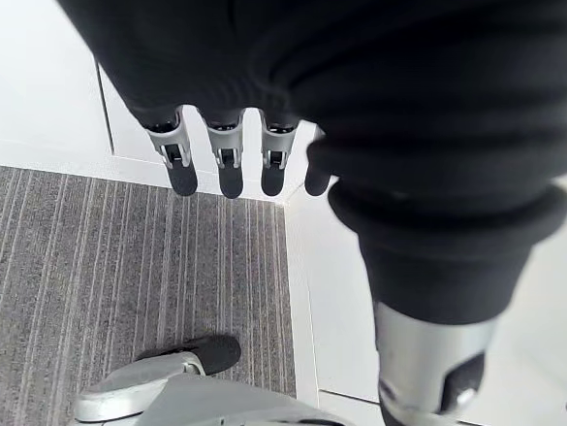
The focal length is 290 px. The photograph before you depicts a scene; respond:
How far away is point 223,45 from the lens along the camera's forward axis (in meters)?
0.068

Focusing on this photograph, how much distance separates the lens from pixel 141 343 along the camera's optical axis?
1.949ft

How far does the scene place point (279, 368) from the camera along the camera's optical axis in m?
0.659

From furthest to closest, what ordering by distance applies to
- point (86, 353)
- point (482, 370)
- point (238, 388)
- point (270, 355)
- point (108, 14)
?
1. point (270, 355)
2. point (86, 353)
3. point (238, 388)
4. point (482, 370)
5. point (108, 14)

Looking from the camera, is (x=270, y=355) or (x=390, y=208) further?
(x=270, y=355)

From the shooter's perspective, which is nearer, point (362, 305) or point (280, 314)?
point (362, 305)

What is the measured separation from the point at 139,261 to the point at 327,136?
0.680 metres

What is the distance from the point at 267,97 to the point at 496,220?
2.47 inches

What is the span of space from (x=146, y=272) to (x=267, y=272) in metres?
0.277

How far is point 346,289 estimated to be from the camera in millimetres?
502

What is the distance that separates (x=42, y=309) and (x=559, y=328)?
2.488ft

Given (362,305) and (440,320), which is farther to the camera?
(362,305)

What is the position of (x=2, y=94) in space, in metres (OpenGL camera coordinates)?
(-0.471, 0.198, -0.489)

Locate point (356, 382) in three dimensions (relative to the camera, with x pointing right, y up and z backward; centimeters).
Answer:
(11.4, -26.6, -45.7)

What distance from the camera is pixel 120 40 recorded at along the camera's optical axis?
0.221 ft

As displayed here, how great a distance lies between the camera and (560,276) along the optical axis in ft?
0.719

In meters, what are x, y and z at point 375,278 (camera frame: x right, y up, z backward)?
(0.025, -0.018, -0.079)

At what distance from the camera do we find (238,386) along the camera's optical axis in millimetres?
182

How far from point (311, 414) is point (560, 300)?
0.205m

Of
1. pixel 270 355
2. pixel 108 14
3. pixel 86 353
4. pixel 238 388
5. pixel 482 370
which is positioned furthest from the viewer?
pixel 270 355

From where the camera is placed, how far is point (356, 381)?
0.457 meters

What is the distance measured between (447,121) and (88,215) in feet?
2.494

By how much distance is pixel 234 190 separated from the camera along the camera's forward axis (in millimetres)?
212
